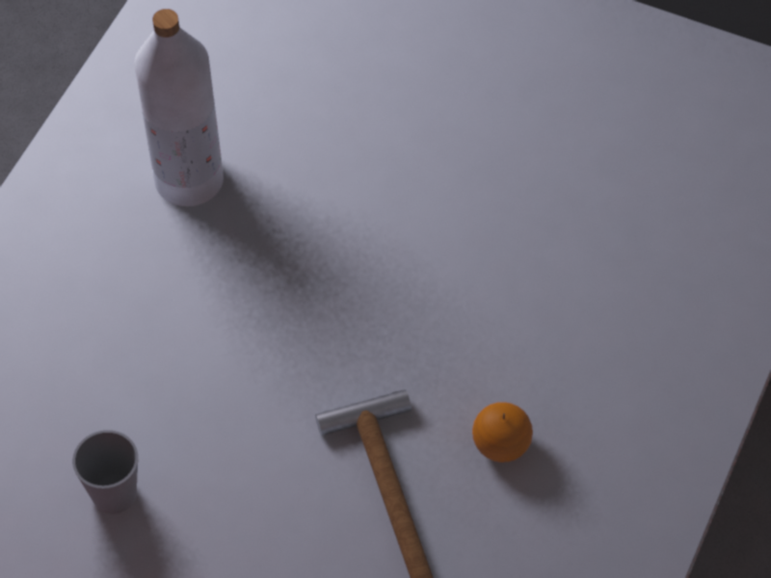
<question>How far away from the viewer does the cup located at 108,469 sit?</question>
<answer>approx. 2.38 m</answer>
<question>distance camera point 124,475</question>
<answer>approx. 2.38 m</answer>
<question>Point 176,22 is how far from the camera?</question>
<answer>approx. 2.35 m</answer>
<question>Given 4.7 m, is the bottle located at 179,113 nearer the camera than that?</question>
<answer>yep</answer>
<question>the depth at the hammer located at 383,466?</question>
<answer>approx. 2.37 m</answer>
